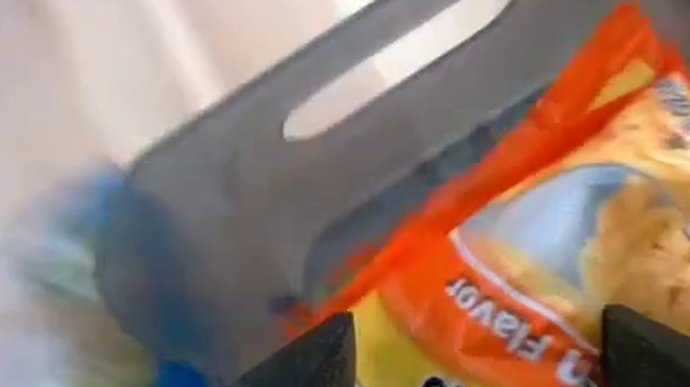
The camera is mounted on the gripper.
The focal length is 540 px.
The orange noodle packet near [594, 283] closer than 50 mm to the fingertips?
yes
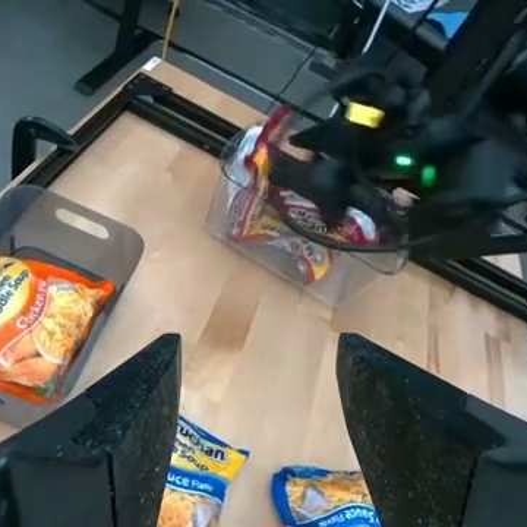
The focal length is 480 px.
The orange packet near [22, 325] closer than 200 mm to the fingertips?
no
